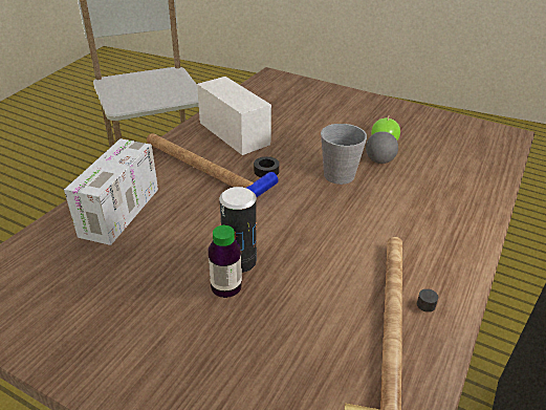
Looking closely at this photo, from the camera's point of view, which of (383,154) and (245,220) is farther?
(383,154)

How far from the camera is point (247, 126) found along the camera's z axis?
104.7 cm

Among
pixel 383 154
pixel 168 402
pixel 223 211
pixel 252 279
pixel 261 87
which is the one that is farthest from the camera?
pixel 261 87

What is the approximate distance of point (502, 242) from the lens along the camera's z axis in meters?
0.87

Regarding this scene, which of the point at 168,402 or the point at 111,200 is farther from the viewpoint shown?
the point at 111,200

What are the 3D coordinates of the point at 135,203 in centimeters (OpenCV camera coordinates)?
(-24.1, -0.2, 90.2)

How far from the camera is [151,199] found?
37.44 inches

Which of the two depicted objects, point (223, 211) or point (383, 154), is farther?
point (383, 154)

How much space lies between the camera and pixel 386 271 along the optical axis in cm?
79.1

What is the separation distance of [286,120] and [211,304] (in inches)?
23.18

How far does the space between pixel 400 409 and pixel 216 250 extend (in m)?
0.31

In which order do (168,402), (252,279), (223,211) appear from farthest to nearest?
(252,279), (223,211), (168,402)

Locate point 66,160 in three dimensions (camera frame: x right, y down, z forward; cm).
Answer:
(-108.0, -23.1, 270.2)

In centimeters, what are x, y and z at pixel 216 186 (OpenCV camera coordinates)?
(-10.9, -3.6, 98.9)

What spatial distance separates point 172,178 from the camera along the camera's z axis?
100.6 cm

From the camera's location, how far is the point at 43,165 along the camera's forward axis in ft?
8.75

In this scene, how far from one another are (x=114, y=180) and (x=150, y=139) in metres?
0.28

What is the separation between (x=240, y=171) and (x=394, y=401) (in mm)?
565

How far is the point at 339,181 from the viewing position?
3.271 feet

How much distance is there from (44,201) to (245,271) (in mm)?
1924

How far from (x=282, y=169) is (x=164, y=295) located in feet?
1.28

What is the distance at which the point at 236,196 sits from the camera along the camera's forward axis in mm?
737

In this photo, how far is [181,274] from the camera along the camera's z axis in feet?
2.62
